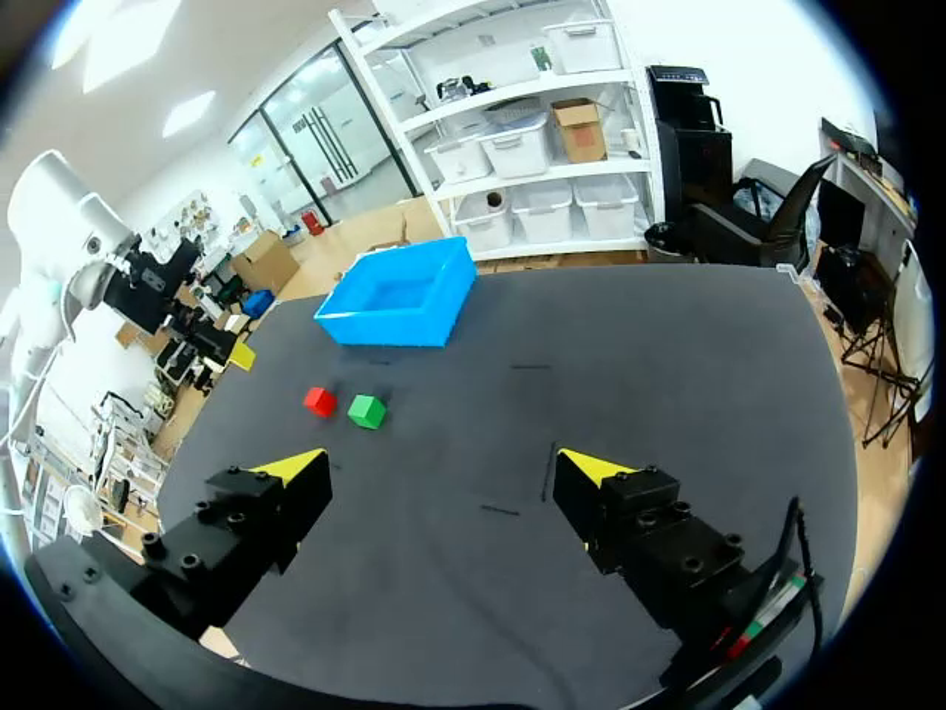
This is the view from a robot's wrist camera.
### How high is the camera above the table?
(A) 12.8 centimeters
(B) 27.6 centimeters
B

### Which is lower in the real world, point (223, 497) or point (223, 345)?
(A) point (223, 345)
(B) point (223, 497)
A

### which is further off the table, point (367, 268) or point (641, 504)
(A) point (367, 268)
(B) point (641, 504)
B

